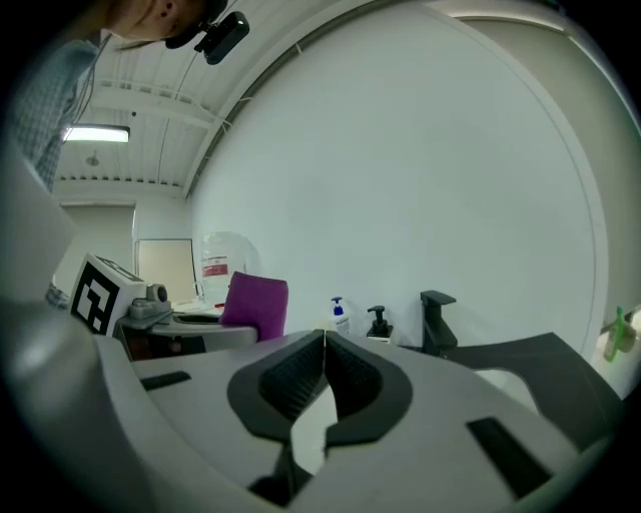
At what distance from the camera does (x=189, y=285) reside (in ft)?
6.97

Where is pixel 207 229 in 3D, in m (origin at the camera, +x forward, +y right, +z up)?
(1.510, -1.343, 0.311)

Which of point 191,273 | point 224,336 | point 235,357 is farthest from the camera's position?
point 191,273

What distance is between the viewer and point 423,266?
0.39 meters

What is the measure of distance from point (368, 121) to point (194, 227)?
2.79 meters

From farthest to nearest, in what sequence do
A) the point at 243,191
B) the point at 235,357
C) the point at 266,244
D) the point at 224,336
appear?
1. the point at 243,191
2. the point at 266,244
3. the point at 224,336
4. the point at 235,357

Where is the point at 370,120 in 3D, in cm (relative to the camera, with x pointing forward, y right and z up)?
(43.8, 17.6, 50.6)

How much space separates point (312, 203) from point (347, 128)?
0.34 m

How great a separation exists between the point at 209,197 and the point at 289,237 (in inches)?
61.39

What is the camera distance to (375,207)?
46.4 centimetres

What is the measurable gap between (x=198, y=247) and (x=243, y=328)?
2473mm

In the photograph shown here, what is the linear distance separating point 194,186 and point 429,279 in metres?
3.57

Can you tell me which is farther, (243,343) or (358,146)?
(358,146)

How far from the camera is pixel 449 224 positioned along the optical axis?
0.34 meters

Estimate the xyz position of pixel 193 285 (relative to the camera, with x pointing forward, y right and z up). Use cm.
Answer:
(216.1, -225.9, -50.0)

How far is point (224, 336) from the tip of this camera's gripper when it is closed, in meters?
0.08

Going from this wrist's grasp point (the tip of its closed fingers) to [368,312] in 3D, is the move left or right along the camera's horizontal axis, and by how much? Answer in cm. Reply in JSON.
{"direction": "right", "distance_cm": 15.0}

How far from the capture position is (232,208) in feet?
3.50

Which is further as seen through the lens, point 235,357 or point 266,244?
point 266,244

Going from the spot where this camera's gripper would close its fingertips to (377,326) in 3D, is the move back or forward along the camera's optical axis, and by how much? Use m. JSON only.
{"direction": "forward", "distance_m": 0.322}

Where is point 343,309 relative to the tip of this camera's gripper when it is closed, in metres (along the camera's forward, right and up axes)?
(0.436, 0.082, -0.143)

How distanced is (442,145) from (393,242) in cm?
34.4

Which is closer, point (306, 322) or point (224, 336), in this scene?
point (224, 336)

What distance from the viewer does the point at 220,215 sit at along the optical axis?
123.0 cm

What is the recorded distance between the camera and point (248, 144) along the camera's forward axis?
0.94 meters

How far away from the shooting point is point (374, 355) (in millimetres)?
64

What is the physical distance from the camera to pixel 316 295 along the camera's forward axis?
613 mm
